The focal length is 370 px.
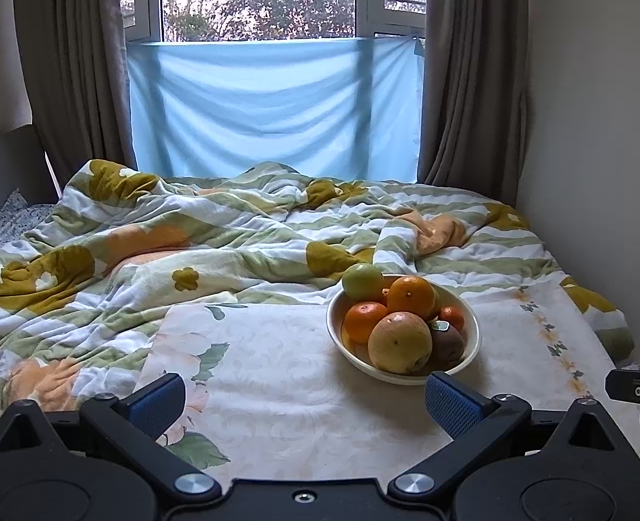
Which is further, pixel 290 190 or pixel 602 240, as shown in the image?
pixel 290 190

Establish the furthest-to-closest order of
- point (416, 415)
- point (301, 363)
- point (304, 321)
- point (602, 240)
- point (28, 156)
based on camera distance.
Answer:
point (28, 156) > point (602, 240) > point (304, 321) > point (301, 363) > point (416, 415)

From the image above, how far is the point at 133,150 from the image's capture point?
1.409 metres

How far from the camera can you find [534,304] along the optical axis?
1.714 ft

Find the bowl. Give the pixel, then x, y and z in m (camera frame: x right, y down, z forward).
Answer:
(404, 376), at (0.089, 0.119, 0.368)

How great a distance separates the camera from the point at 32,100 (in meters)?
1.128

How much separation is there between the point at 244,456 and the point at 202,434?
0.169ft

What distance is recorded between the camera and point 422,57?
4.559ft

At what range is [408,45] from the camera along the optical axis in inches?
53.57

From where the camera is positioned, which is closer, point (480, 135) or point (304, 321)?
point (304, 321)

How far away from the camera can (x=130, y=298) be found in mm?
760

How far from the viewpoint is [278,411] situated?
0.362 metres

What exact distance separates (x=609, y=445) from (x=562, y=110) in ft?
4.460

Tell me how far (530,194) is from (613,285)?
568mm

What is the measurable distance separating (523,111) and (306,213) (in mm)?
955

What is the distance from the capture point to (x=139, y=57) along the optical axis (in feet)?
4.237

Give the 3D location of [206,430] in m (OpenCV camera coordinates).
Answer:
(-0.114, 0.170, 0.336)

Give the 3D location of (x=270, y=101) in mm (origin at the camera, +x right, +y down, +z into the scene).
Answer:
(-200, -670, 1463)
